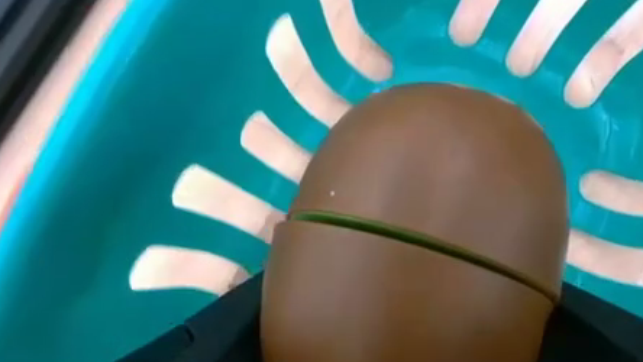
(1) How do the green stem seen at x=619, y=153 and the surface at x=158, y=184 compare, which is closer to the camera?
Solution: I can't find the green stem in this picture.
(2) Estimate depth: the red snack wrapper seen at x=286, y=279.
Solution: I can't answer that: there isn't a red snack wrapper in the photo.
(3) Give a pixel on the teal tupperware, and its distance along the optical axis in cm.
Solution: x=70, y=175, 10.4 cm
(4) Figure out whether the surface at x=265, y=5 or the surface at x=430, y=71 is nearer the camera.
Solution: The surface at x=265, y=5, it seems.
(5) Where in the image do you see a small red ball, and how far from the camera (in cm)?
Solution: I can't tell, because I don't see any small red ball.
